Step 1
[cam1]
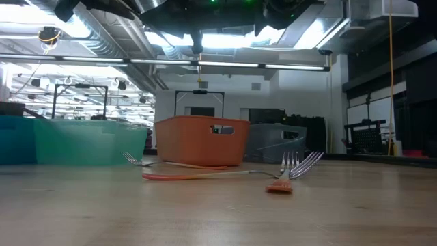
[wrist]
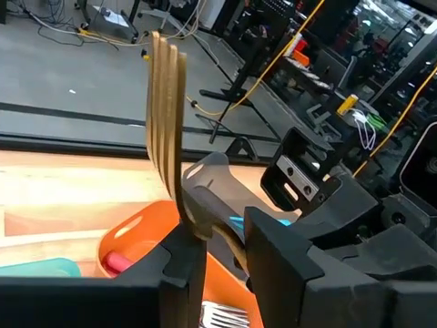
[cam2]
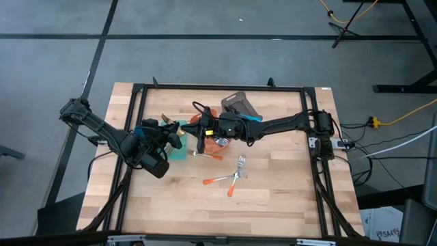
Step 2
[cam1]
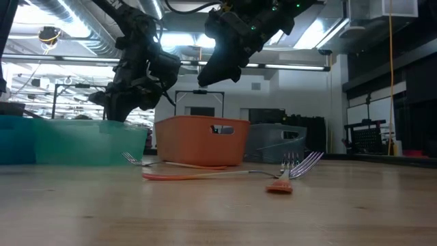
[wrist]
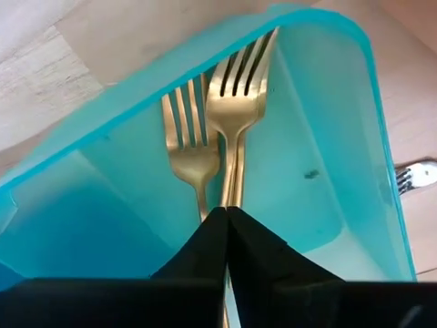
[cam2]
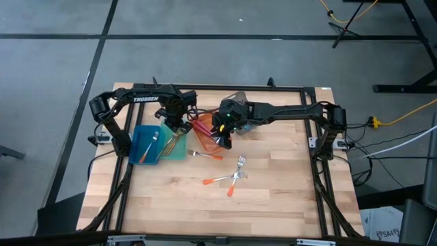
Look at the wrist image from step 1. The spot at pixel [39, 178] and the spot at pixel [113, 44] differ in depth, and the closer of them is the spot at pixel [39, 178].
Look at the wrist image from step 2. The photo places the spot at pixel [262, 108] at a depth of fourteen centimetres.
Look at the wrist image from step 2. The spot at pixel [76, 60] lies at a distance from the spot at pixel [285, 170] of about twelve centimetres.
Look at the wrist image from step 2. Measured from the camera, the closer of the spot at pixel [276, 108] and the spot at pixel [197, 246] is the spot at pixel [197, 246].
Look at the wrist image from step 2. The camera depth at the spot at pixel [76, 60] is twelve centimetres.
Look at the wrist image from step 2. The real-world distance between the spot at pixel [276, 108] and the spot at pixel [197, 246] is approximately ten centimetres.
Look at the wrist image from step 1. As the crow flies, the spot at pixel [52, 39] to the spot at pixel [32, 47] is twenty-six centimetres.
